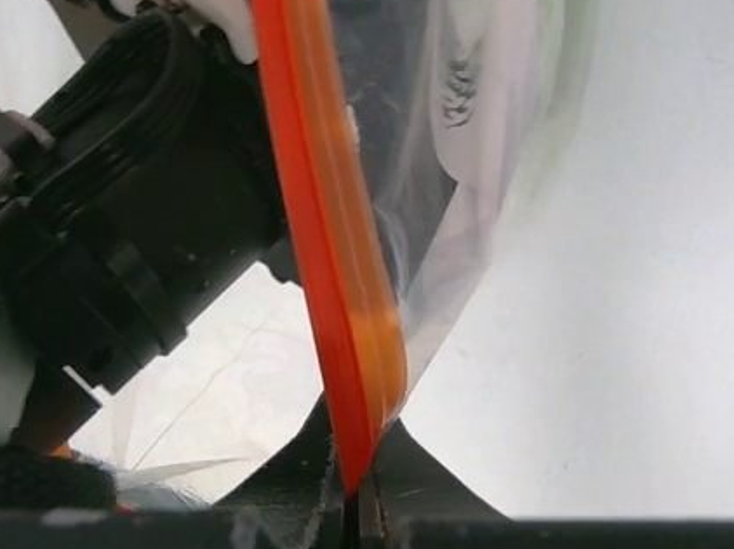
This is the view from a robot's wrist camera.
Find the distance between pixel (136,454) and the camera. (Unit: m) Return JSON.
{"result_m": 0.467}
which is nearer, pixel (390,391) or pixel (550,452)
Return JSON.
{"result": "pixel (390,391)"}
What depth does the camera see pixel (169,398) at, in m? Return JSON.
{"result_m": 0.435}
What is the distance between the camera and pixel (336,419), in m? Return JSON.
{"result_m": 0.105}
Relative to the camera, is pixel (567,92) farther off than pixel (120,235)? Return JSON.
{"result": true}
